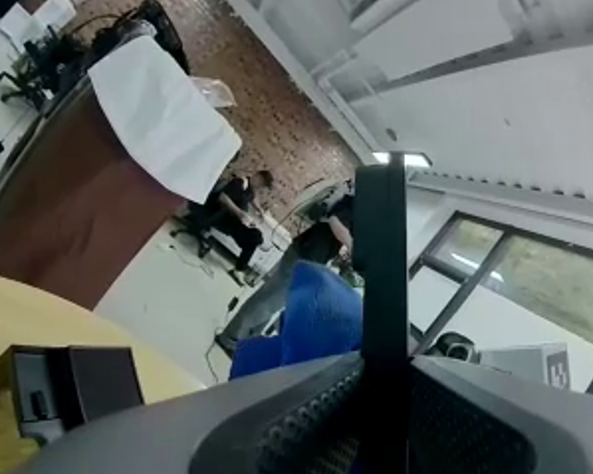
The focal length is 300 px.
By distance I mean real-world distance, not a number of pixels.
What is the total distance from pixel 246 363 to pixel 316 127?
181.90 inches

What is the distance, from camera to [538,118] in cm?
179.6

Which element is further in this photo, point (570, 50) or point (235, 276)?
point (235, 276)

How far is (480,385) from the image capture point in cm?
7.5

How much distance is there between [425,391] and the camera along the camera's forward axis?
9.4cm

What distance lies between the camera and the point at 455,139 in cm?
299.6

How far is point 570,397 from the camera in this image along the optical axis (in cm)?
5.4

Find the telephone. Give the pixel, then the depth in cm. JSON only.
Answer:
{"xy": [379, 369], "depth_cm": 10.6}

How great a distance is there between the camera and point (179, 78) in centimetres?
69.2

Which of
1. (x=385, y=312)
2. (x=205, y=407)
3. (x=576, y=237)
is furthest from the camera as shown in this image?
(x=576, y=237)

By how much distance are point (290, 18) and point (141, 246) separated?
3.958 metres

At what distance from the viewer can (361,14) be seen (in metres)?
2.063

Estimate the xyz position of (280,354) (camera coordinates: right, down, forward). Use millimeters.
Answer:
(-9, 54, 139)

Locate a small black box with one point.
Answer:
[62, 387]

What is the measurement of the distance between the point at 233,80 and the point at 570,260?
4703mm

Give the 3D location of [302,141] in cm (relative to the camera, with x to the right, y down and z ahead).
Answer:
(5.4, -142.4, 439.9)

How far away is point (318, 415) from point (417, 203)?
4548 mm

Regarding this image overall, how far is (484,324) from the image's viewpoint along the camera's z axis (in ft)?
8.486

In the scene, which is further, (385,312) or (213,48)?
(213,48)
